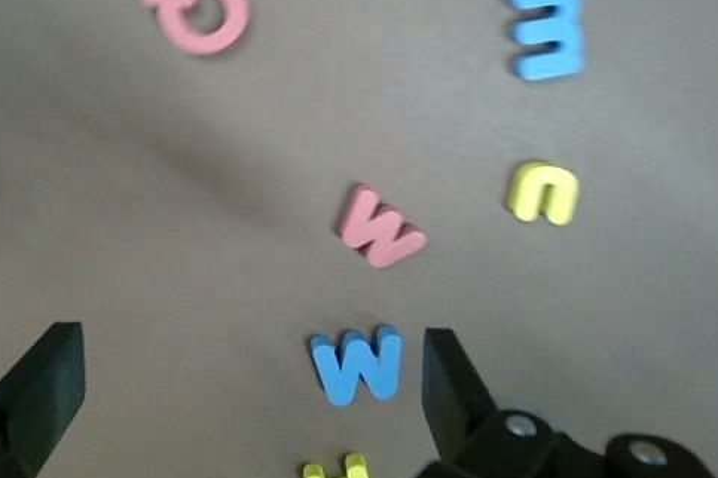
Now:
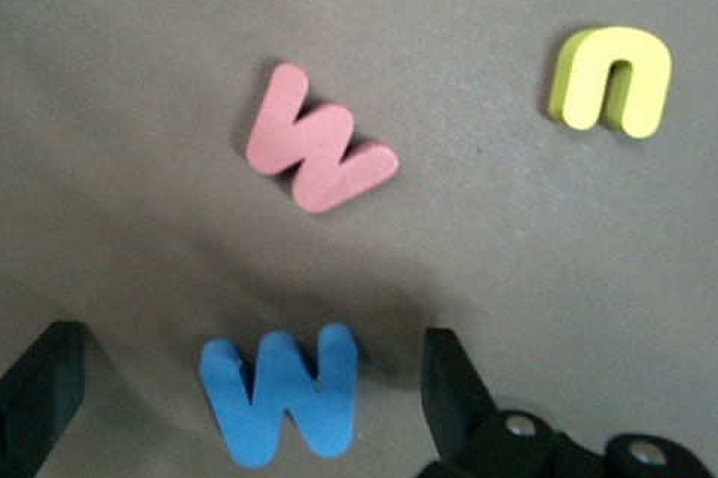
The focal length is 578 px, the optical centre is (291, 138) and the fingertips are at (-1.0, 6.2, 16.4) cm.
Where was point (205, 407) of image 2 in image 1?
[314, 372]
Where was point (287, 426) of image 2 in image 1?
[360, 383]
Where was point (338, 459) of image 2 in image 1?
[388, 401]
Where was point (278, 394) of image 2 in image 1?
[356, 365]
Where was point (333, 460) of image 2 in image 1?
[386, 402]
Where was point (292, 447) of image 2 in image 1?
[363, 394]
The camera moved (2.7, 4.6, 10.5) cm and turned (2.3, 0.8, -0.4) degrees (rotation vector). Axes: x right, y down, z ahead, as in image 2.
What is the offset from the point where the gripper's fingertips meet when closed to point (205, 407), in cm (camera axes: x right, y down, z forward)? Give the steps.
Same point in image 1: (314, 372)
Lens distortion: small
Corrected for the turn = (314, 372) rotated by (-2.3, -0.8, 0.4) degrees = (305, 399)
Disparity in x = 305 - 205 = 100 px
Pixels from centre = 305 - 291 = 14 px
Depth = (focal length * move right - pixels from centre * move ahead) / disparity = (578 * 2.7 - 14 * 10.5) / 100 = (1560.6 - 147) / 100 = 1413.6 / 100 = 14.1 cm
Right of the camera = (x - centre x) * depth / focal length = (205 - 291) * 14.1 / 578 = -2.1 cm
Down from the camera = (y - centre y) * depth / focal length = (407 - 138) * 14.1 / 578 = 6.6 cm
From the fingertips = (right, down, depth) - fingertips = (-2.1, 6.6, 14.1) - (-1.0, 6.2, 16.4) = (-1.1, 0.4, -2.3) cm
Between the fingers? yes
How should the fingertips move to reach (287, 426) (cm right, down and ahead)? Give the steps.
Same point in image 1: (360, 383)
Lens distortion: small
Corrected for the turn = (360, 383) rotated by (-2.3, -0.8, 0.4) degrees = (351, 411)
Disparity in x = 351 - 287 = 64 px
Pixels from centre = 351 - 291 = 60 px
Depth = (focal length * move right - pixels from centre * move ahead) / disparity = (578 * 2.7 - 60 * 10.5) / 64 = (1560.6 - 630) / 64 = 930.6 / 64 = 14.5 cm
Right of the camera = (x - centre x) * depth / focal length = (287 - 291) * 14.5 / 578 = -0.1 cm
Down from the camera = (y - centre y) * depth / focal length = (426 - 138) * 14.5 / 578 = 7.2 cm
From the fingertips = (right, down, depth) - fingertips = (-0.1, 7.2, 14.5) - (-1.0, 6.2, 16.4) = (0.9, 1.0, -1.9) cm
Between the fingers? yes
